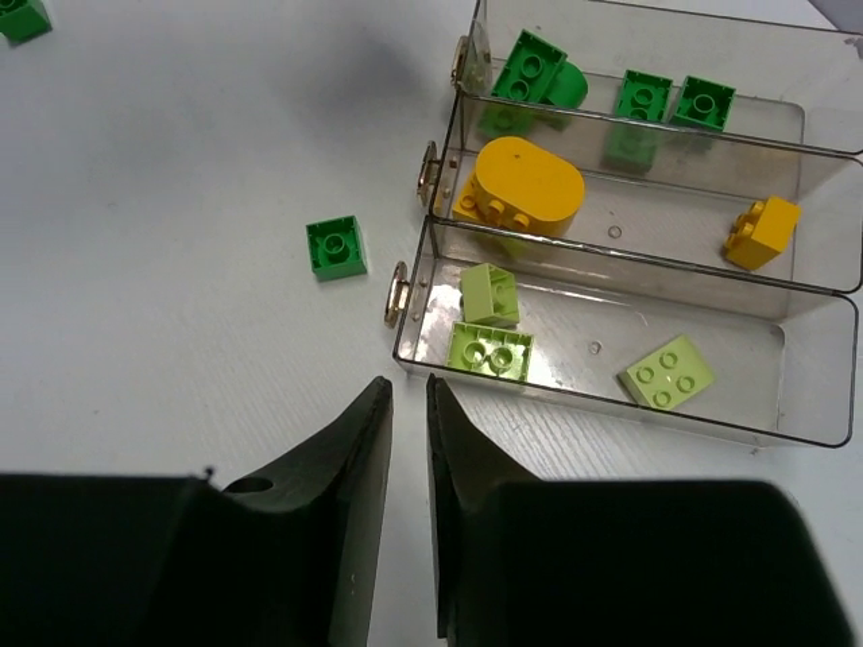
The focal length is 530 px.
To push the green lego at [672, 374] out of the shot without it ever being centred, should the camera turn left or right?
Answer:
left
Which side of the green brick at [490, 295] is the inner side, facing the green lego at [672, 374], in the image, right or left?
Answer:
right
